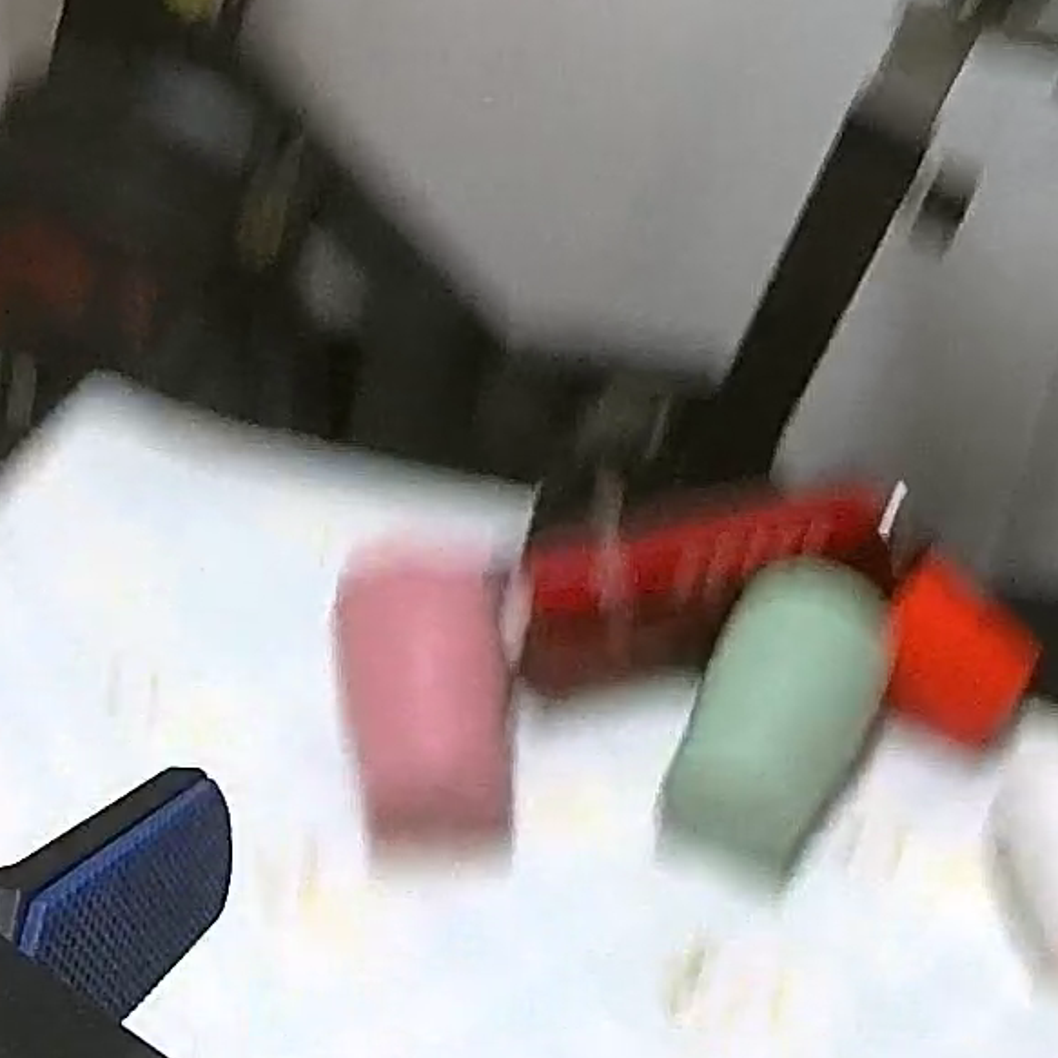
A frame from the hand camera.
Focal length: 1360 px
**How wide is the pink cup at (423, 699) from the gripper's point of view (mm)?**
64 millimetres

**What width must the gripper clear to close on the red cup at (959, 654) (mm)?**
66 millimetres

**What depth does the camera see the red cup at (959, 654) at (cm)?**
55 centimetres

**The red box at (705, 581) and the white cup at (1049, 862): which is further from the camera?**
the red box

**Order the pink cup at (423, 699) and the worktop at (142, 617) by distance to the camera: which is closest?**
the pink cup

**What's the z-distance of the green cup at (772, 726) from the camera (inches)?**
19 inches

